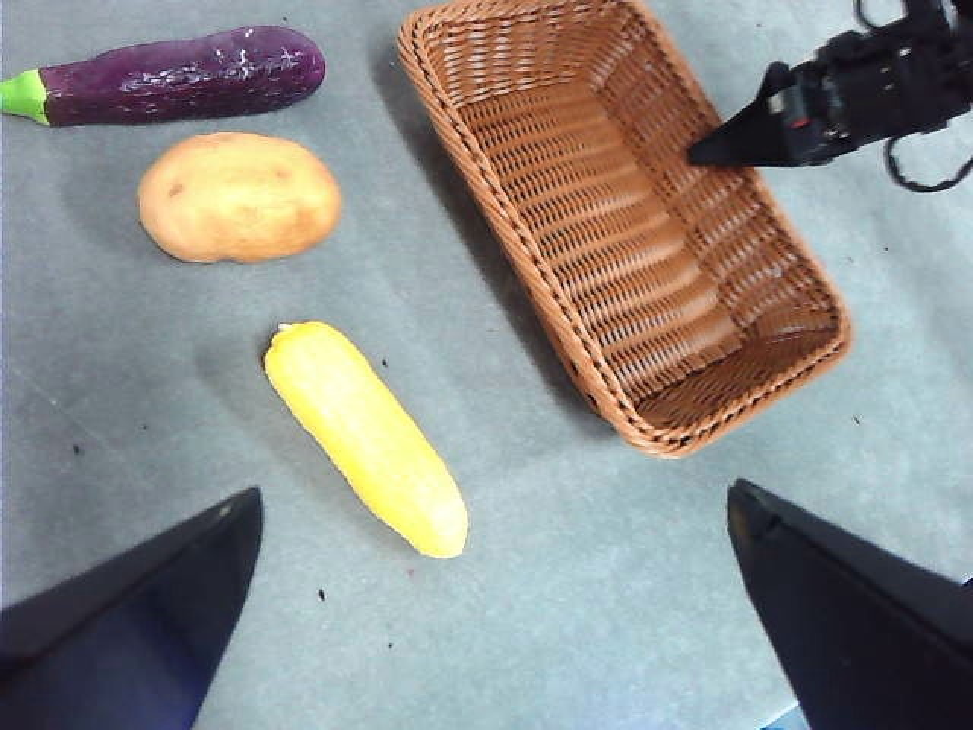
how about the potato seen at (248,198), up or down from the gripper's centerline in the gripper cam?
For pointing at the potato seen at (248,198), the required shift in the wrist image is up.
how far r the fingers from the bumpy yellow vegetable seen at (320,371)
The gap between the jaw tips and the bumpy yellow vegetable seen at (320,371) is about 204 millimeters.
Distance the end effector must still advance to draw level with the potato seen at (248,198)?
In the pointing direction, the distance still to close between the jaws and the potato seen at (248,198) is 219 millimeters.
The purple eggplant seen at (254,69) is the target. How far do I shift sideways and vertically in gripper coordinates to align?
In the gripper's frame, pointing the fingers straight at the purple eggplant seen at (254,69) calls for a shift of 133 millimeters to the left and 91 millimeters up.
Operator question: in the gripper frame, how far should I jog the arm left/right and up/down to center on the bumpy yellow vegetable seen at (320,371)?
The alignment correction needed for the bumpy yellow vegetable seen at (320,371) in the tool frame is 82 millimeters to the left and 42 millimeters down.
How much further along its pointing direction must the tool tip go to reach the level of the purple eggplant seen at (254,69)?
The approach-axis offset between the TCP and the purple eggplant seen at (254,69) is 297 millimeters.
